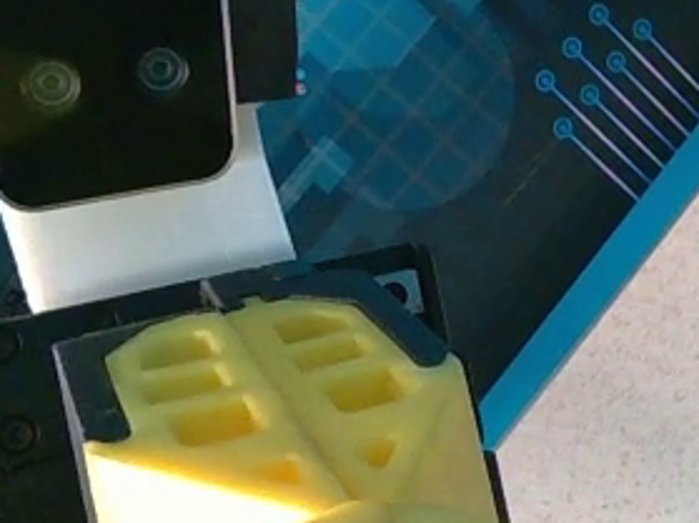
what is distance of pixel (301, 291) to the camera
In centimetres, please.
Roughly 16.2 cm.

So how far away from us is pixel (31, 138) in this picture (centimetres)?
The camera is 16.4 cm from pixel (31, 138).

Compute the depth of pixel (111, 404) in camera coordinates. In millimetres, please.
Estimated at 129 mm.

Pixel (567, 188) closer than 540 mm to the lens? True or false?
False

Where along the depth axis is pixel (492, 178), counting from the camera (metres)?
I'd say 0.807 m.

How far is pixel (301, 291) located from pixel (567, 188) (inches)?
roughly 27.3 in

